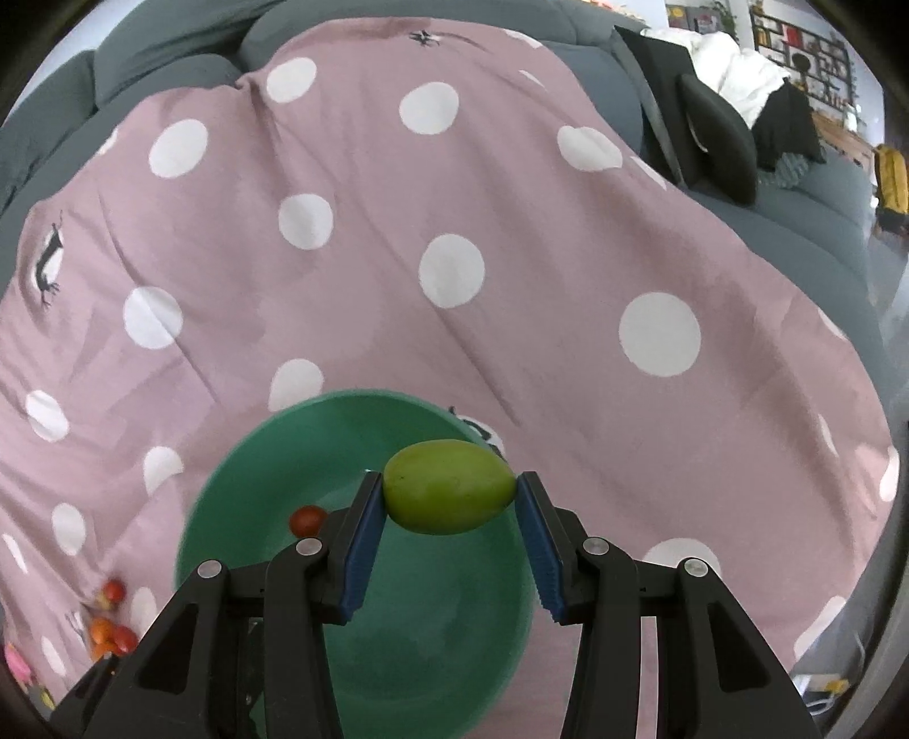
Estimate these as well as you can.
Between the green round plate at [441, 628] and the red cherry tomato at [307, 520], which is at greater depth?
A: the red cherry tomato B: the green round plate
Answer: A
